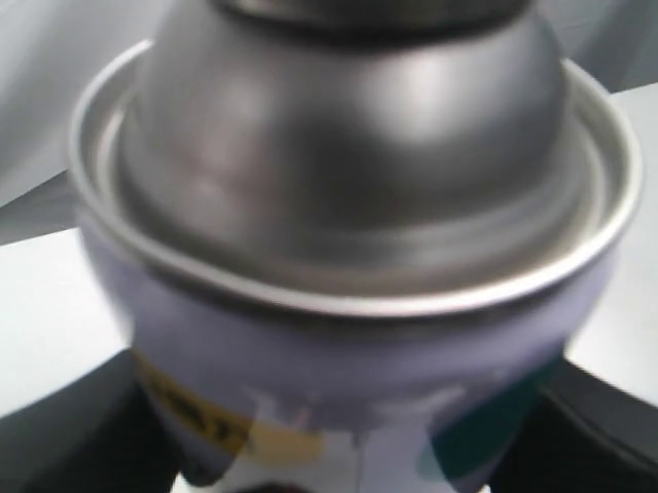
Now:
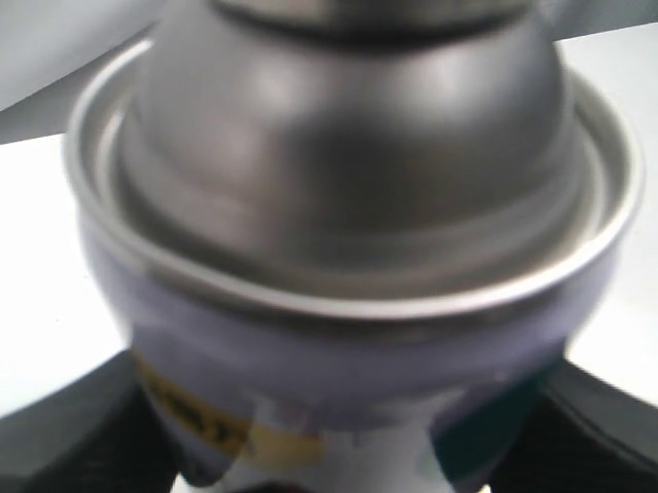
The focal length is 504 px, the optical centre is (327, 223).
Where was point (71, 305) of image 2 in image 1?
[113, 344]
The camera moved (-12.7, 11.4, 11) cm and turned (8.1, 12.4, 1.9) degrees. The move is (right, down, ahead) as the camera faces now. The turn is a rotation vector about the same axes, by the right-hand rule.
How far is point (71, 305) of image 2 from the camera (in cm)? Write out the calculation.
In image 1: (113, 344)
Lens distortion: small
Without the rotation = (113, 344) rotated by (-8.1, -12.4, -1.9) degrees = (-41, 455)
Parallax in y = 455 - 305 = 150 px
Pixels from centre = 455 - 223 = 232 px
Depth = (focal length * move down - pixels from centre * move ahead) / parallax = (504 * 11.4 - 232 * 11) / 150 = (5745.6 - 2552) / 150 = 3193.6 / 150 = 21.3 cm
